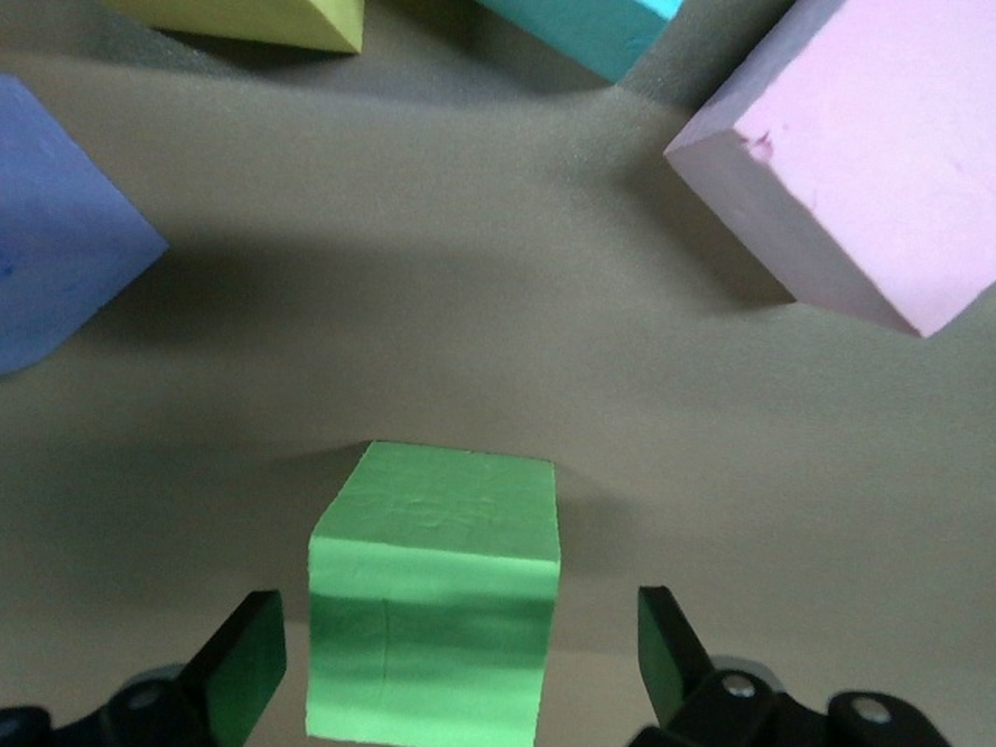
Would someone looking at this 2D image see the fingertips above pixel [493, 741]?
Yes.
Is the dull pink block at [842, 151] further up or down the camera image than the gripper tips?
In the camera image, the dull pink block at [842, 151] appears further up.
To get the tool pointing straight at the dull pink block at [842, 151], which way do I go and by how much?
Shift it 7.7 centimeters right and 10.8 centimeters up.
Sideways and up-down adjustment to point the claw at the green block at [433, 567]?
Correction is 0.5 centimeters left and 1.8 centimeters up.
